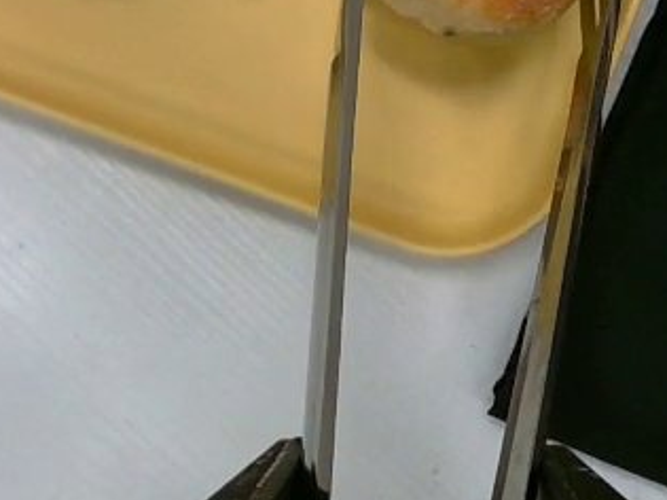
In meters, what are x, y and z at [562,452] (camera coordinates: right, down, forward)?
(0.038, 0.033, 0.132)

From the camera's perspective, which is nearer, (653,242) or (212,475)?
(653,242)

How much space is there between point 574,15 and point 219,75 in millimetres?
95

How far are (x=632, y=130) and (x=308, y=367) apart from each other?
0.355 ft

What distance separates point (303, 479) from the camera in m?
0.14

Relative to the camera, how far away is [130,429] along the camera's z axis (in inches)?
9.45

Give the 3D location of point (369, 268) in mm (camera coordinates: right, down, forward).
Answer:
(10, 5, 231)

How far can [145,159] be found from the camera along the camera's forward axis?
235mm

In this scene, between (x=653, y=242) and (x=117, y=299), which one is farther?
(x=117, y=299)

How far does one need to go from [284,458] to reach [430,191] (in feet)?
0.36

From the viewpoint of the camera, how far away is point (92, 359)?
0.24 m

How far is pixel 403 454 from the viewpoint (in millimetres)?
233

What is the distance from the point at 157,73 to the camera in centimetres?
23.2

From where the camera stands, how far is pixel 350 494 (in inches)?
9.27

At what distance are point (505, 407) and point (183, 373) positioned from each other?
91 millimetres

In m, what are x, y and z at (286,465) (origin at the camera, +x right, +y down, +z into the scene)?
(-0.007, 0.034, 0.131)

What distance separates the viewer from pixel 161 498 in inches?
9.46

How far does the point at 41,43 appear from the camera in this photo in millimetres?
234

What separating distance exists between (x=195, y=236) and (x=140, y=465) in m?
0.07

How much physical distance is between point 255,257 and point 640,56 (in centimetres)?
11.5
